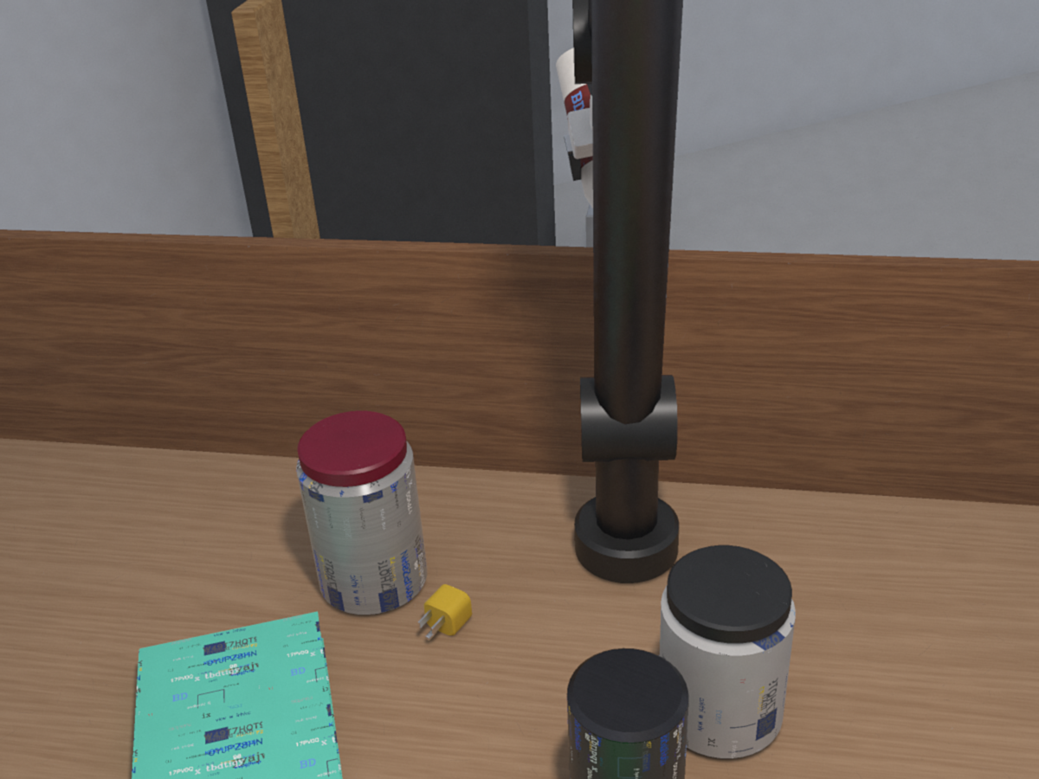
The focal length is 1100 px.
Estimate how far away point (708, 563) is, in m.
0.74
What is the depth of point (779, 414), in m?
1.15
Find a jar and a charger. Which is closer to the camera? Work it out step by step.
Jar: at (729, 646), depth ≈ 69.6 cm
Charger: at (446, 611), depth ≈ 84.9 cm
Depths: 69.6 < 84.9
Closer: jar
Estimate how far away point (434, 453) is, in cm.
125.9
